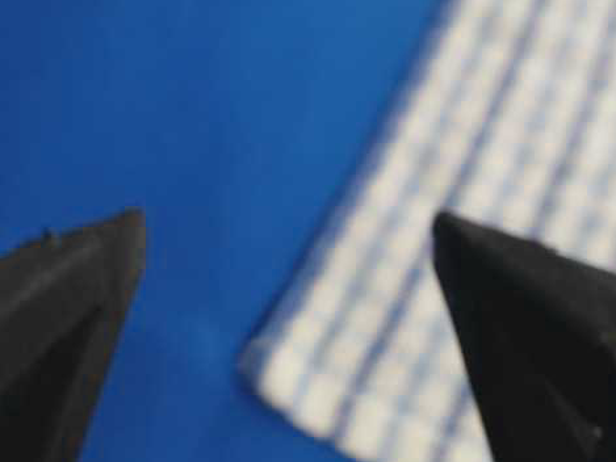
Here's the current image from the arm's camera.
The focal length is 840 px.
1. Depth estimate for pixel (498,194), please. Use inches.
10.5
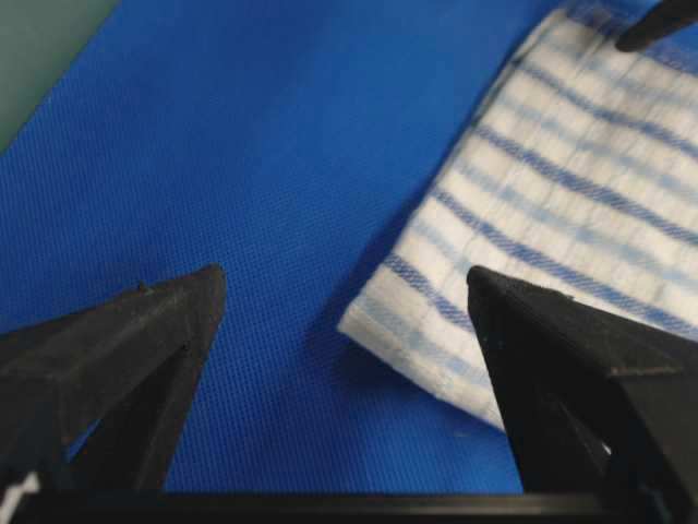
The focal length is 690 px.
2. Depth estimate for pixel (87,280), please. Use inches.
8.0
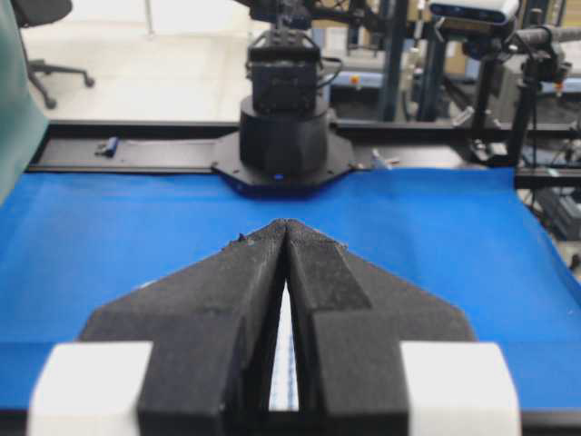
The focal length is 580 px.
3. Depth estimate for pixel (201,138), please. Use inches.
36.8
